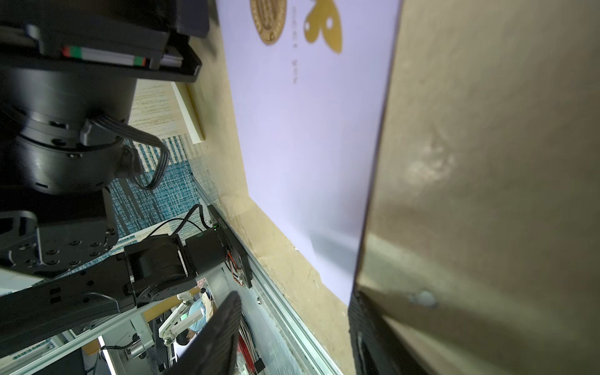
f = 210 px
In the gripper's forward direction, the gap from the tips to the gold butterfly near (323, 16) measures 13 mm.
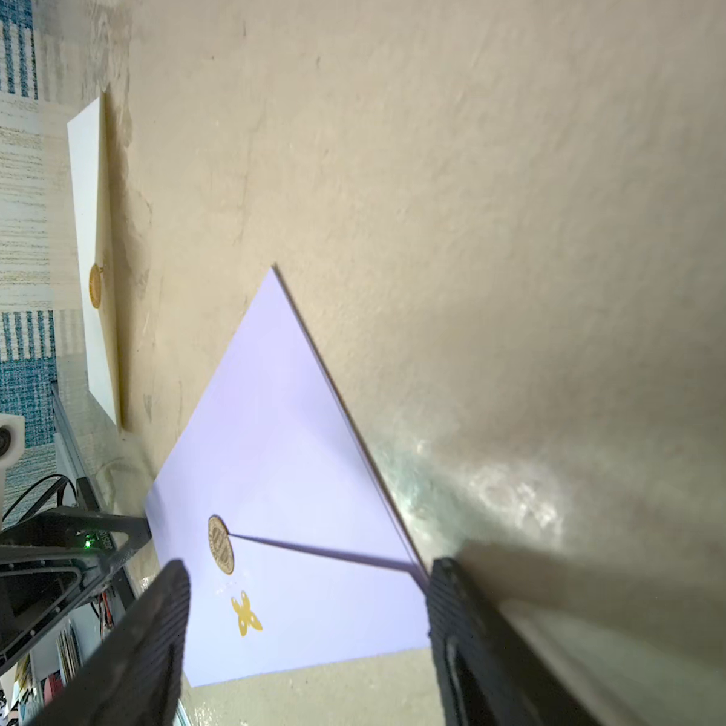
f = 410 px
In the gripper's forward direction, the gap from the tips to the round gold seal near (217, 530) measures 79 mm.
